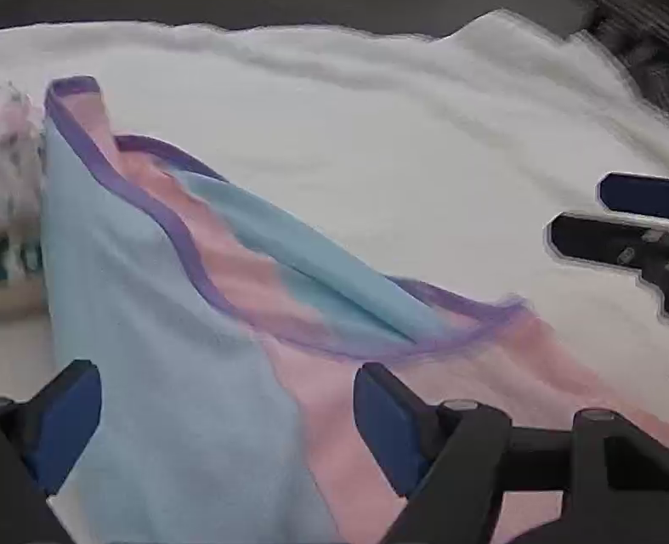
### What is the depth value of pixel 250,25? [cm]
Its depth is about 58.8 centimeters.

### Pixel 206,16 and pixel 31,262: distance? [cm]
41.7 centimeters or so.

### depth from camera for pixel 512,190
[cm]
Around 47.9 centimeters.

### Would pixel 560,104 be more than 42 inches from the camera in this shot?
No.

